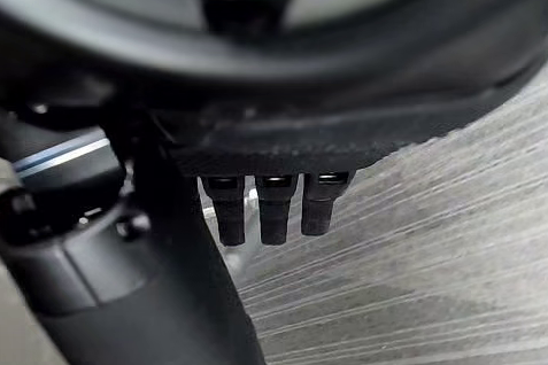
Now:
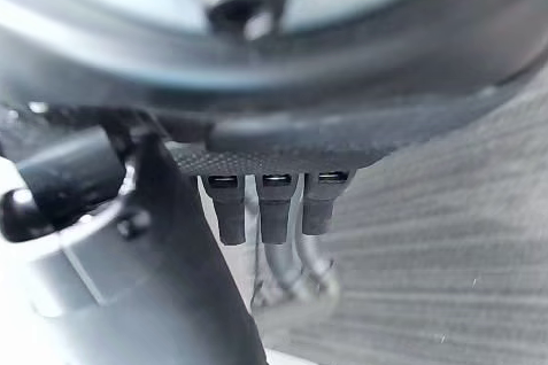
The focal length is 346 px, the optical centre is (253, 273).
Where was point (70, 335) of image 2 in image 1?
on the gripper
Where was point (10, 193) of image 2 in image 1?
on the gripper
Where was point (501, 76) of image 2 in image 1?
on the gripper
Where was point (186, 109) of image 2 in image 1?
on the gripper
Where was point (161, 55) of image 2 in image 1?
moved
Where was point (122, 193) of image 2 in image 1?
on the gripper
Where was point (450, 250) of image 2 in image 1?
[354, 319]
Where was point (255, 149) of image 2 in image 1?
on the gripper
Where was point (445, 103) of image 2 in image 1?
on the gripper
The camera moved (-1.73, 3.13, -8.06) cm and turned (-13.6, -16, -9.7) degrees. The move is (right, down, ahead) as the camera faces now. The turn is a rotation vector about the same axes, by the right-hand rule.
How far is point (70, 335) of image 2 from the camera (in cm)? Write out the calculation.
Match in image 1: it moves with the camera, so can't triangulate
Depth by eye: about 6.2 cm
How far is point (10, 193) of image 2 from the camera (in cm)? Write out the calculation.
Match in image 1: it moves with the camera, so can't triangulate
Depth by eye: about 6.4 cm
